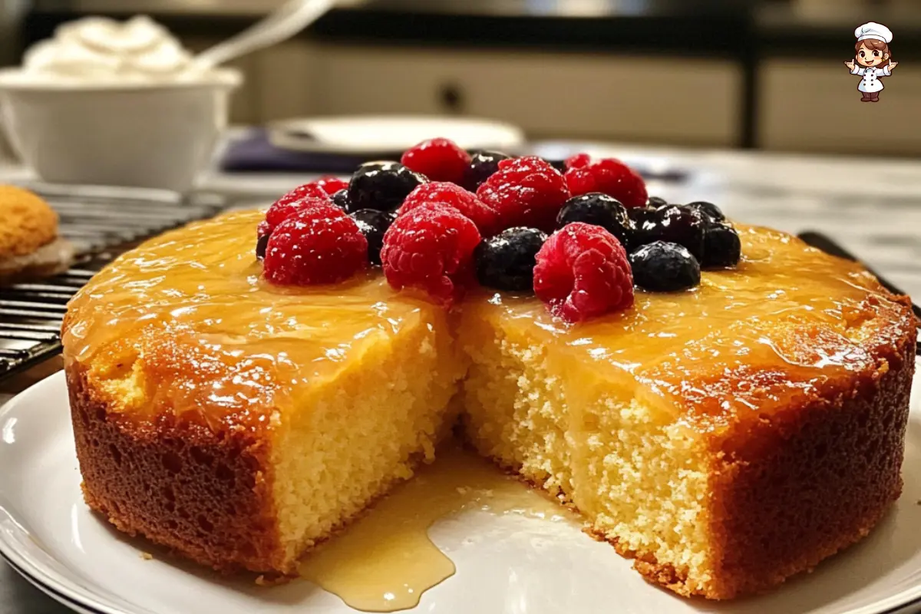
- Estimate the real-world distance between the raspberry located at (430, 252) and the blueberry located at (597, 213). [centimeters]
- ~4.7 cm
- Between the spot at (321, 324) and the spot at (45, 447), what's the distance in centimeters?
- ~7.9 cm
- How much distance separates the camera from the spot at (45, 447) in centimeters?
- ~37.2 cm
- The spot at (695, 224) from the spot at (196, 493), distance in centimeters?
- ~14.9 cm
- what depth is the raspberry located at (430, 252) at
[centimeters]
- ~37.2 cm
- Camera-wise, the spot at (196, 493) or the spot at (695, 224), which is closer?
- the spot at (196, 493)
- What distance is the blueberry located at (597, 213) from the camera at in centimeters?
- ~38.6 cm
